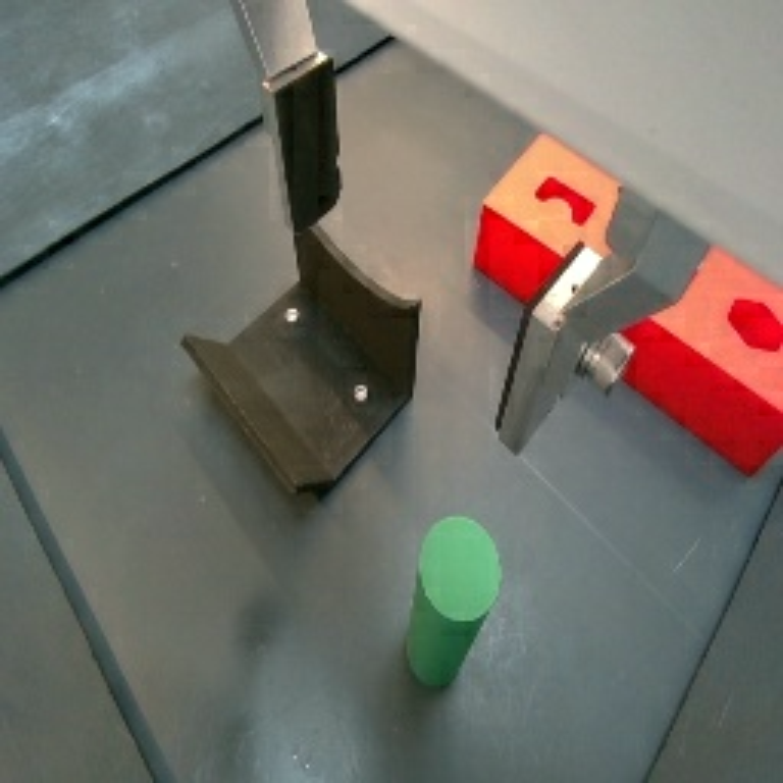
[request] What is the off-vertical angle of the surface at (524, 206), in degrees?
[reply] 90
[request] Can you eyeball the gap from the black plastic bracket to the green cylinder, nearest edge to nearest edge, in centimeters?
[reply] 8.2
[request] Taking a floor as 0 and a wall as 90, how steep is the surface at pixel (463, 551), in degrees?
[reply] 1
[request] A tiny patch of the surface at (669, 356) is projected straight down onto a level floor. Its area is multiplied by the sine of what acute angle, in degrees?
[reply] 1
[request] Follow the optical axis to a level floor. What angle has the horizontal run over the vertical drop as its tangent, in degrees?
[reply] 35
